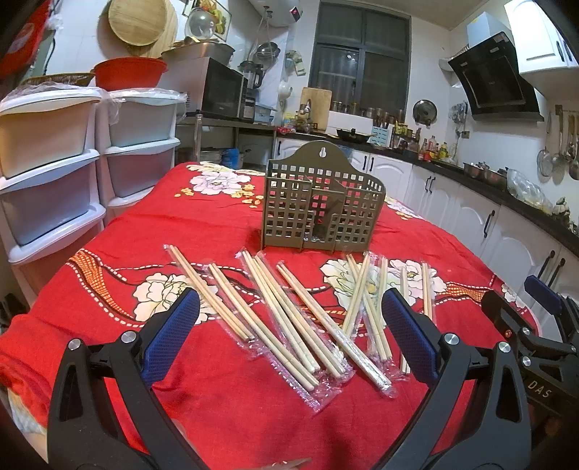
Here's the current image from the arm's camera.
does pixel 273,45 sit further than 3.7 metres away from the lens
no

How far does the camera sit from pixel 237,326?
0.187 metres

What's the camera's distance to pixel 364,122?
2.120 metres

Estimate depth: pixel 287,81.
2.069 metres

